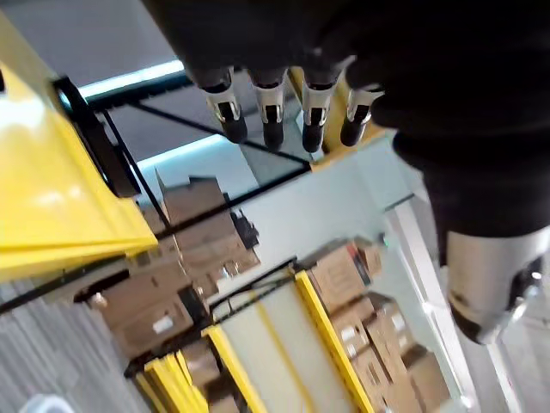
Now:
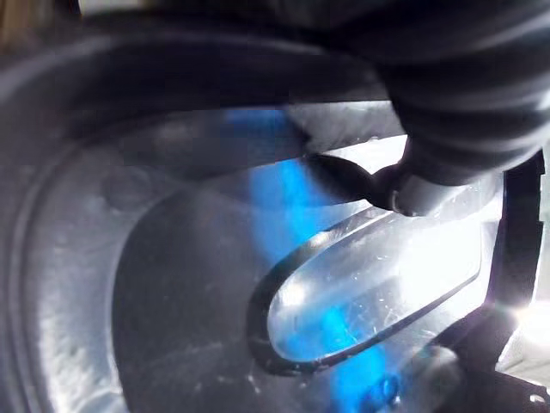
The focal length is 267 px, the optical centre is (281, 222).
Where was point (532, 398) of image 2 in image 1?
out of view
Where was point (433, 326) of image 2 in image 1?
out of view
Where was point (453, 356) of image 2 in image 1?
out of view
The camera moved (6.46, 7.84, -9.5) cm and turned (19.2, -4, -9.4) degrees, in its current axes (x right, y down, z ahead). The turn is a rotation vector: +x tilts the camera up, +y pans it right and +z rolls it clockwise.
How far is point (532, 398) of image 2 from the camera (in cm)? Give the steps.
In image 1: out of view, so can't triangulate
Depth by eye ≈ 15.3 cm
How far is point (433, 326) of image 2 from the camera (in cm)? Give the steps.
In image 1: out of view, so can't triangulate
Depth by eye ≈ 14.1 cm
